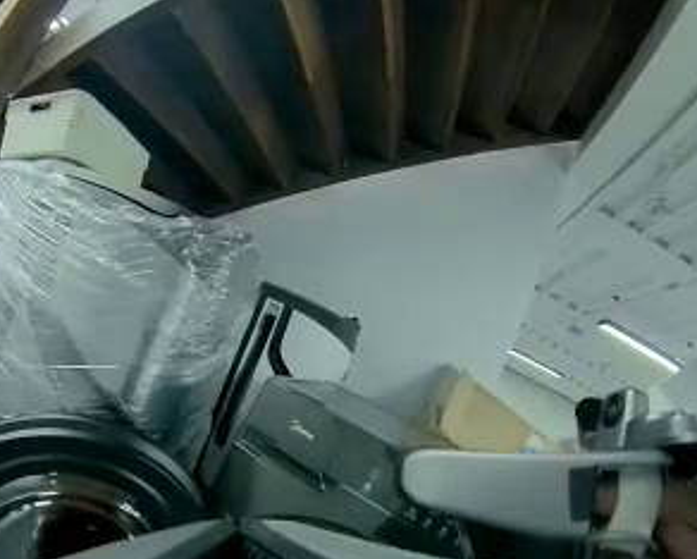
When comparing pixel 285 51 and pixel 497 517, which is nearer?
pixel 497 517

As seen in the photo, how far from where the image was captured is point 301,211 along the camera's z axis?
1.889m

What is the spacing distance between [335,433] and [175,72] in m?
1.241

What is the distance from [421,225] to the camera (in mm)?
1889

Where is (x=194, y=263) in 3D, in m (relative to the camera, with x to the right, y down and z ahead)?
(-0.251, -0.032, 0.564)

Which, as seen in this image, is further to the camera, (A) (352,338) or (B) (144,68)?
(A) (352,338)

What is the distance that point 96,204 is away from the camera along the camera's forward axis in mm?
502

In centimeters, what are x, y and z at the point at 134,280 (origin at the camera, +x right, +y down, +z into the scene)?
(-33.4, -0.8, 50.7)

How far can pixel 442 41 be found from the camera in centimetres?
125.5

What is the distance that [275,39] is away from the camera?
41.48 inches

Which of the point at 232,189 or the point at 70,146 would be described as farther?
the point at 232,189

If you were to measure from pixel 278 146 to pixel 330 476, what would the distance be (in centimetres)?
146.1

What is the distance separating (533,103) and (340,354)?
1520 mm

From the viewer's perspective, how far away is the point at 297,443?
553 mm

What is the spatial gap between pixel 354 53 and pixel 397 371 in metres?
1.354

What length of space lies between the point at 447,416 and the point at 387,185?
1214 mm

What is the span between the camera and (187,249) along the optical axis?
0.553 metres

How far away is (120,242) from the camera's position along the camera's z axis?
1.646 feet

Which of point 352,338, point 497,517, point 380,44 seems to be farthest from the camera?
point 352,338

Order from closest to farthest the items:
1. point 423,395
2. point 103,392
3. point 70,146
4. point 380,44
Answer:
point 103,392, point 70,146, point 380,44, point 423,395

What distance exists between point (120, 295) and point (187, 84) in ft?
3.269

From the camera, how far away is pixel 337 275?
1.838 m

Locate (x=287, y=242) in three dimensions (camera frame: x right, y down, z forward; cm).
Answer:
(-30.4, -19.5, 186.2)
